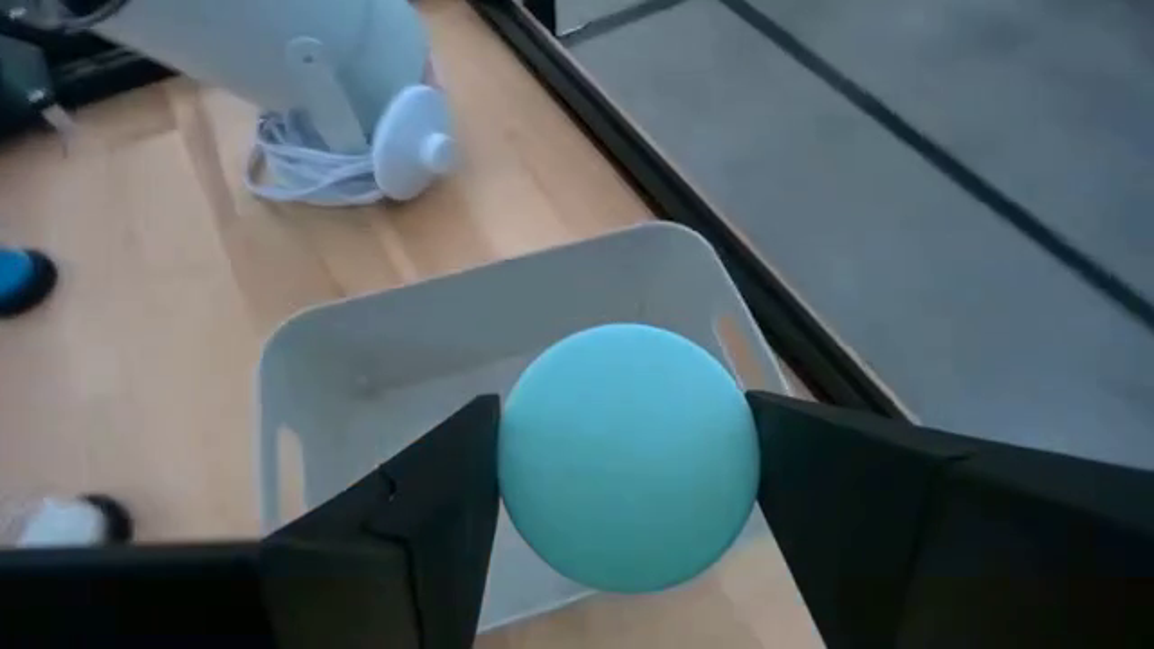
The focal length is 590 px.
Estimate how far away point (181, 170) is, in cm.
39.5
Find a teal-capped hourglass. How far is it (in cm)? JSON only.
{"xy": [626, 457], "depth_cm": 9.5}
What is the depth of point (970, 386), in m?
1.192
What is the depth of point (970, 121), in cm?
158.5
